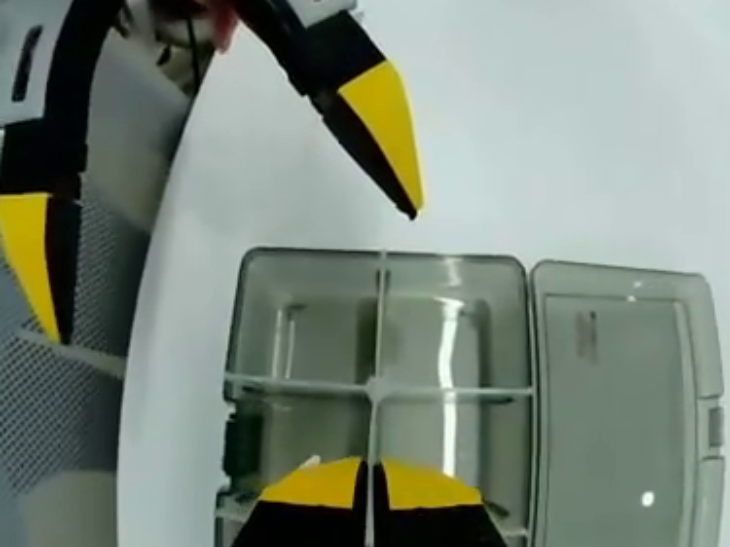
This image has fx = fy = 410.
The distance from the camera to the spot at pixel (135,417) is 18.4cm.
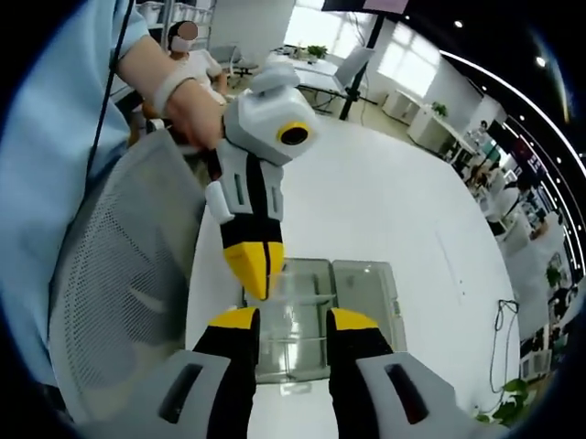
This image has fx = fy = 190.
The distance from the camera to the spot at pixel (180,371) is 4.6cm.
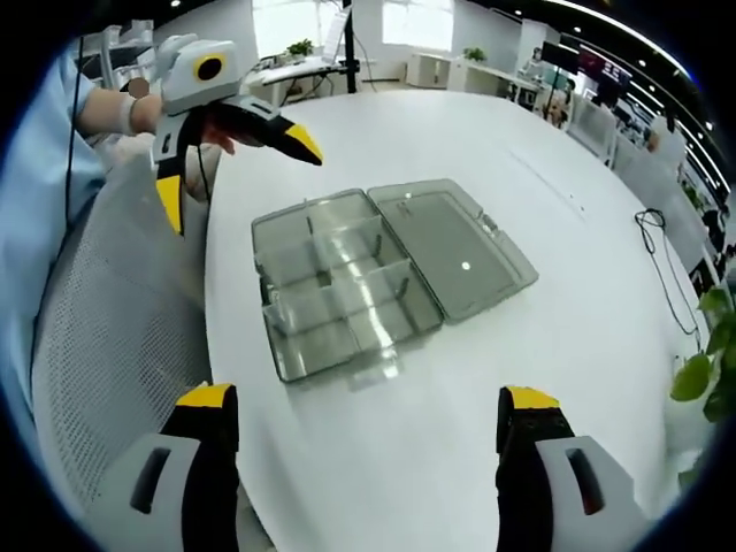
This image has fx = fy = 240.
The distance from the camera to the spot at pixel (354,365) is 14.1cm.
